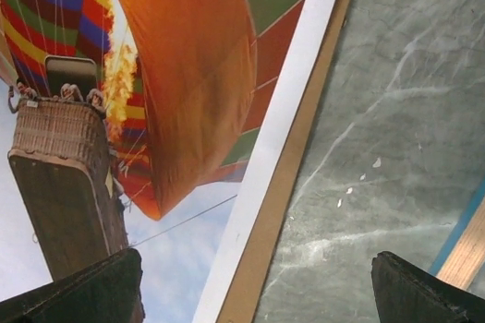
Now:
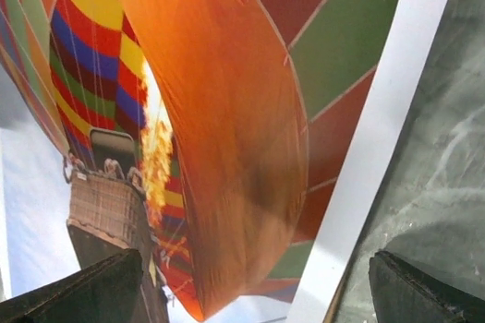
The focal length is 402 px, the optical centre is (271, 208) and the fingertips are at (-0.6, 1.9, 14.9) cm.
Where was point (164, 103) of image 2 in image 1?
[131, 29]
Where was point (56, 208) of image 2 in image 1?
out of view
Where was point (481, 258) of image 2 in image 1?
[422, 136]
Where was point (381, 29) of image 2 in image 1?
out of view
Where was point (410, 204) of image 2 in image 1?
[375, 103]
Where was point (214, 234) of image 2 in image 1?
[174, 138]
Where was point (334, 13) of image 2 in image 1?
out of view
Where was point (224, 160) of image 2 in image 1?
[186, 73]
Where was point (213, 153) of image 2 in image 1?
[176, 69]
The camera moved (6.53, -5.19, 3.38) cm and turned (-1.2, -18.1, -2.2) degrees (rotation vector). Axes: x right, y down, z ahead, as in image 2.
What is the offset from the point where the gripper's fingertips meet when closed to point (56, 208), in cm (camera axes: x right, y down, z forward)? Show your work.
Match in image 1: out of view, so can't triangulate
Estimated depth ≈ 29.0 cm
Right of the camera = (x - centre x) · depth / focal length = (56 - 271) · 29.0 / 402 = -15.5 cm
Down from the camera = (y - centre y) · depth / focal length = (208 - 208) · 29.0 / 402 = 0.0 cm
Offset = (right, down, depth) - fingertips = (-15.5, 0.0, 29.0) - (-0.6, 1.9, 14.9) = (-14.9, -1.9, 14.1) cm
Between the fingers? no
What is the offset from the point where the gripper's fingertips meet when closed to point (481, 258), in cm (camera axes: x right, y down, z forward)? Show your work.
Match in image 1: (422, 136)
Lens distortion: small
Corrected for the turn = (422, 136) rotated by (1.2, 18.1, 2.2) degrees = (598, 122)
Disparity in y = 122 - 258 = -136 px
Pixels from centre = 122 - 208 = -86 px
Depth = (focal length · move down - pixels from centre · move ahead) / disparity = (402 · (-5.19) - (-86) · 3.38) / (-136) = (-2086.38 - (-290.68)) / (-136) = -1795.7 / (-136) = 13.2 cm
Right of the camera = (x - centre x) · depth / focal length = (481 - 271) · 13.2 / 402 = 6.9 cm
Down from the camera = (y - centre y) · depth / focal length = (258 - 208) · 13.2 / 402 = 1.6 cm
Offset = (right, down, depth) - fingertips = (6.9, 1.6, 13.2) - (-0.6, 1.9, 14.9) = (7.5, -0.3, -1.7) cm
Between the fingers? no
